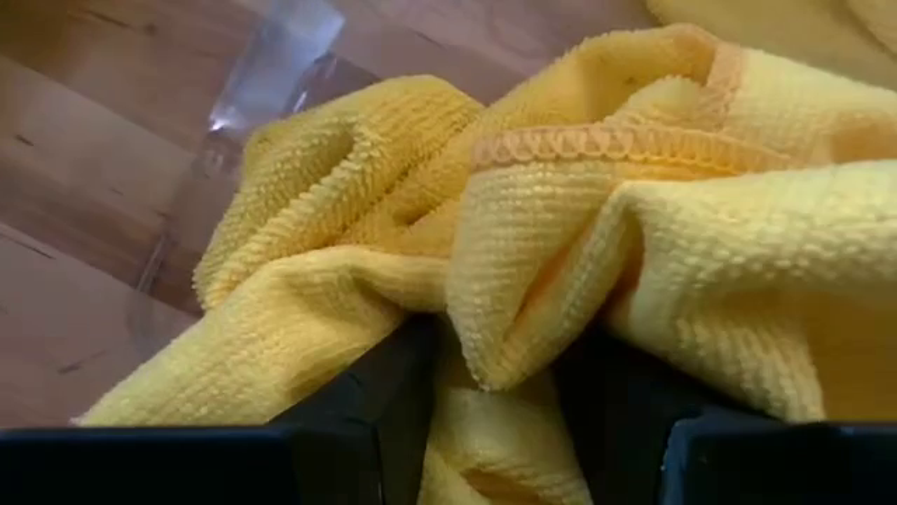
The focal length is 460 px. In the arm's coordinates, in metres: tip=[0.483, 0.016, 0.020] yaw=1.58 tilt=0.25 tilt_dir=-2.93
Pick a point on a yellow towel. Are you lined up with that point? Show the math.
Yellow towel: pixel (662, 194)
Spot straight below the gripper: (501, 330)
Gap right in the picture ≈ 0.021 m
Gap up in the picture ≈ 0.032 m
Picture right, in the arm's axes = (cos(yaw), sin(yaw)) = (cos(1.58), sin(1.58)) = (-0.009, 1.000)
Picture up, in the arm's axes = (-sin(yaw), cos(yaw)) = (-1.000, -0.009)
Move = gap right × picture right + gap up × picture up = 0.021 × (-0.009, 1.000) + 0.032 × (-1.000, -0.009) = (-0.032, 0.021) m
Goal = tip + move = (0.483, 0.016) + (-0.032, 0.021) = (0.451, 0.037) m
Distance to move = √((-0.032)² + 0.021²) = 0.038 m
Lined up (within 0.02 m)? 0.038 ≥ 0.02, so no
